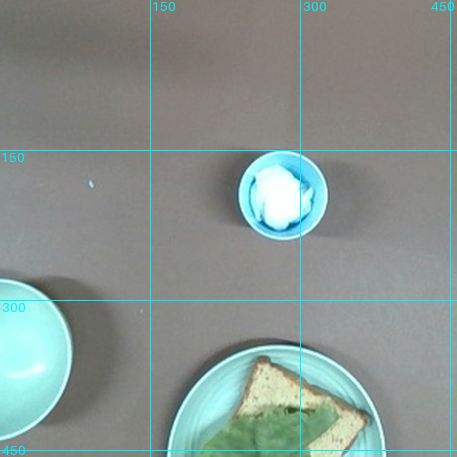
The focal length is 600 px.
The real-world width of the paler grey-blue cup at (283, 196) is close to 3.1in.
